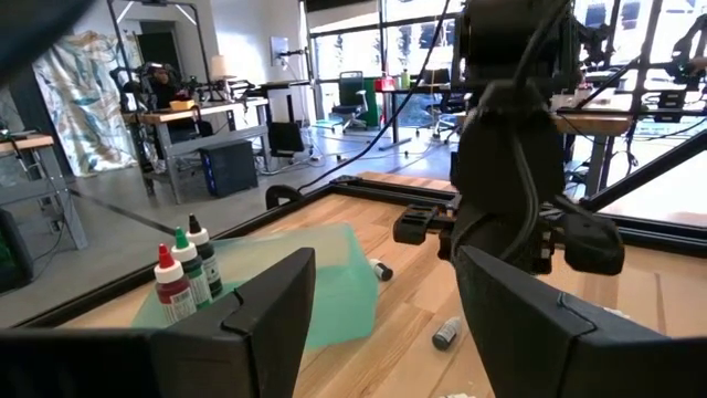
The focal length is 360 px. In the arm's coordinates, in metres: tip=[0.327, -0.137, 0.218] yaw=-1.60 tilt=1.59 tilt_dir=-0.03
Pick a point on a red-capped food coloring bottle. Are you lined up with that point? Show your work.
Red-capped food coloring bottle: at (172, 287)
Going straight down, the gripper lands: below the image
Gap right in the image ≈ -0.212 m
Gap up in the image ≈ 0.237 m
Image right, in the arm's axes = (cos(yaw), sin(yaw)) = (cos(-1.60), sin(-1.60)) = (-0.029, -1.000)
Image up, in the arm's axes = (-sin(yaw), cos(yaw)) = (1.000, -0.029)
Move = gap right × image right + gap up × image up = -0.212 × (-0.029, -1.000) + 0.237 × (1.000, -0.029) = (0.243, 0.205) m
Target = tip + move = (0.327, -0.137) + (0.243, 0.205) = (0.570, 0.068) m
Distance to move = √(0.243² + 0.205²) = 0.318 m
Lined up (within 0.02 m)? 0.318 ≥ 0.02, so no
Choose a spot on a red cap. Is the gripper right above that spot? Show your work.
Red cap: at (166, 258)
Going straight down, the gripper lands: below the image
Gap right in the image ≈ -0.217 m
Gap up in the image ≈ 0.247 m
Image right, in the arm's axes = (cos(yaw), sin(yaw)) = (cos(-1.60), sin(-1.60)) = (-0.029, -1.000)
Image up, in the arm's axes = (-sin(yaw), cos(yaw)) = (1.000, -0.029)
Move = gap right × image right + gap up × image up = -0.217 × (-0.029, -1.000) + 0.247 × (1.000, -0.029) = (0.253, 0.210) m
Target = tip + move = (0.327, -0.137) + (0.253, 0.210) = (0.580, 0.073) m
Distance to move = √(0.253² + 0.210²) = 0.329 m
Lined up (within 0.02 m)? 0.329 ≥ 0.02, so no
